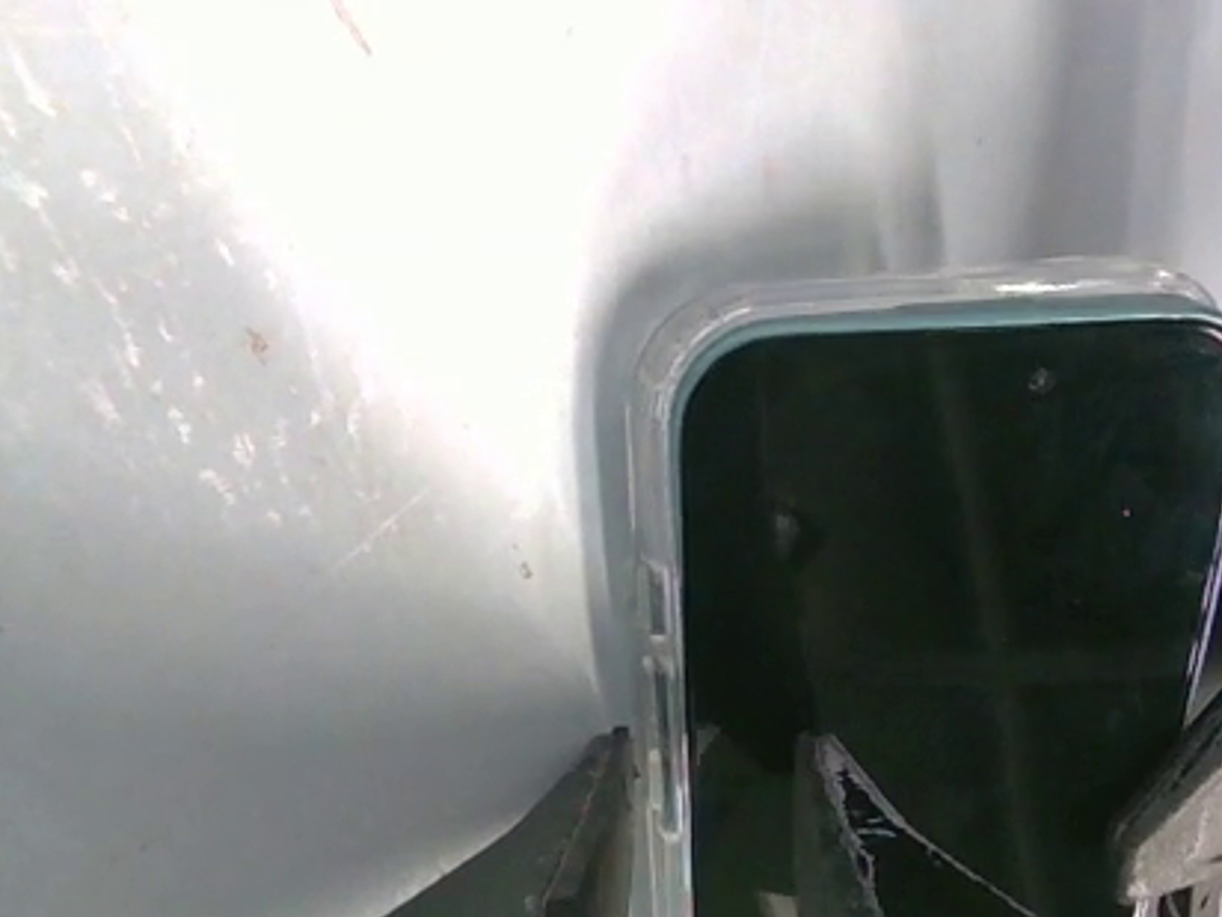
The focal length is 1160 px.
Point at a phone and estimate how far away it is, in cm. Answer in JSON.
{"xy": [953, 494], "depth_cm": 13.8}
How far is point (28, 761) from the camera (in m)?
0.097
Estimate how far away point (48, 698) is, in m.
0.097
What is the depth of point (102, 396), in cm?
9.3
